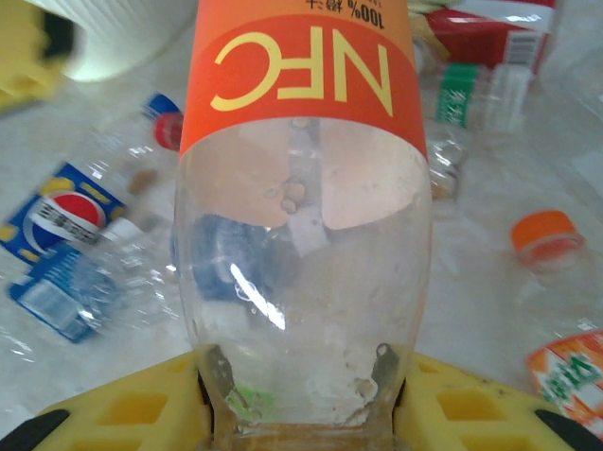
The real-world distance between point x=231, y=271 and point x=70, y=135 is approximately 17.7 inches.
From the viewpoint of this photo, point x=33, y=275 is 9.4 inches away.
The orange label at x=301, y=103 has a depth from the camera of 2.6 inches.
A string stretched from point x=40, y=125 to the orange label at x=301, y=103 would measure 20.1 inches.
Looking through the camera, the loose orange cap at x=545, y=235 is about 7.5 inches away.
The camera sees point x=559, y=141 at a depth of 9.6 inches.
Given point x=257, y=140 and point x=70, y=135, the farther one from the lens is point x=70, y=135.
In this photo, of point x=40, y=125 and point x=231, y=271, the one closer to the camera is point x=231, y=271.
